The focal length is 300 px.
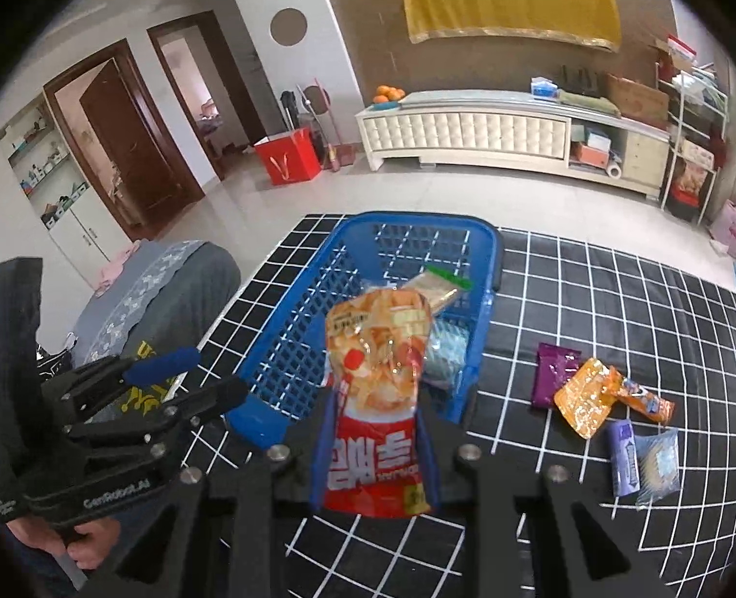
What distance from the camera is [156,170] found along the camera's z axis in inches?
91.86

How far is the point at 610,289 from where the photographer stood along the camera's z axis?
0.322 m

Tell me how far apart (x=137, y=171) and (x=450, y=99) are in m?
3.160

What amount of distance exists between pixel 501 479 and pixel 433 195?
57.88 inches

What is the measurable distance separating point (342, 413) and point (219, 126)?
4.842m

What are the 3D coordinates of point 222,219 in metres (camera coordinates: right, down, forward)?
(-1.077, -0.603, 1.973)

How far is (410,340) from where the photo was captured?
0.111 meters

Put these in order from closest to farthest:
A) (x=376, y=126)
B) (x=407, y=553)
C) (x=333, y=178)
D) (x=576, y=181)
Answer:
(x=407, y=553), (x=576, y=181), (x=376, y=126), (x=333, y=178)

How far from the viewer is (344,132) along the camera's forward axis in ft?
6.423

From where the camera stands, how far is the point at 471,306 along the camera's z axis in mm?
326

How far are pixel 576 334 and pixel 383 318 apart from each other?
312mm

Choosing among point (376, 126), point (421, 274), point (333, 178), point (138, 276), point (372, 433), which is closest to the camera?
point (372, 433)

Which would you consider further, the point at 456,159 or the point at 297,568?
the point at 456,159

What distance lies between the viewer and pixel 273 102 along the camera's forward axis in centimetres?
271.0

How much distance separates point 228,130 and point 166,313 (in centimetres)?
388.0

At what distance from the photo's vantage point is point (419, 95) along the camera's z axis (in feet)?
4.557

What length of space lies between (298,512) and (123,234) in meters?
2.826

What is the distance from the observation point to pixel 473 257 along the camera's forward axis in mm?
300

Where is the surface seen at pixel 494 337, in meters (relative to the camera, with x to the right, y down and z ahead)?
(0.151, 0.044, 0.332)

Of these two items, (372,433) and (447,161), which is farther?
(447,161)

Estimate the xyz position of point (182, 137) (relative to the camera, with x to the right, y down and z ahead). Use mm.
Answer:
(-1808, -1613, 2175)

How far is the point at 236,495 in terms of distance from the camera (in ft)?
0.196

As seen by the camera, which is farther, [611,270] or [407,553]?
[611,270]
